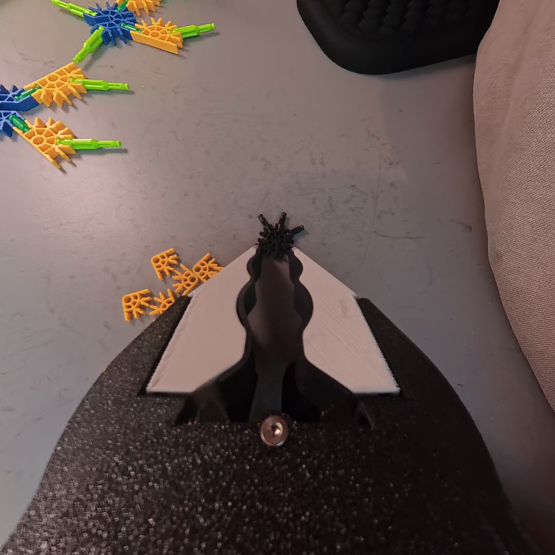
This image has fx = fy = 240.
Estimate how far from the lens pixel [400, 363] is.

7.1 centimetres.

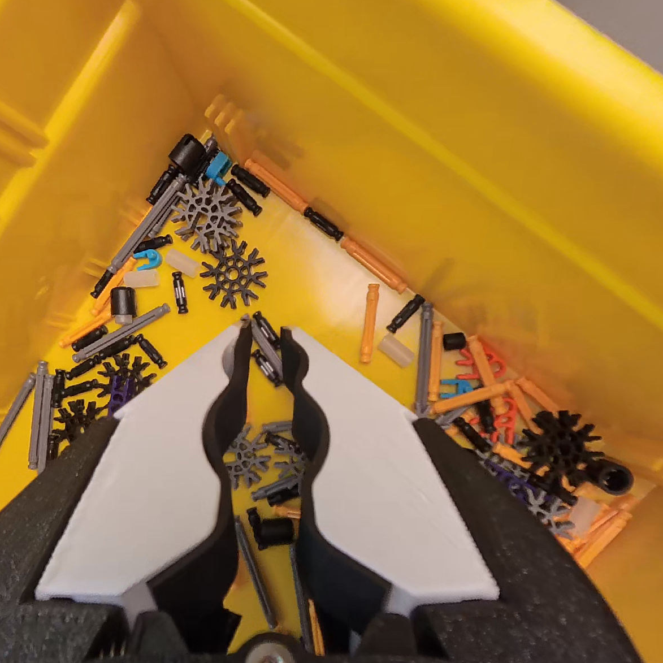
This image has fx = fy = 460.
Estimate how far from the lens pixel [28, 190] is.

11.0 centimetres.

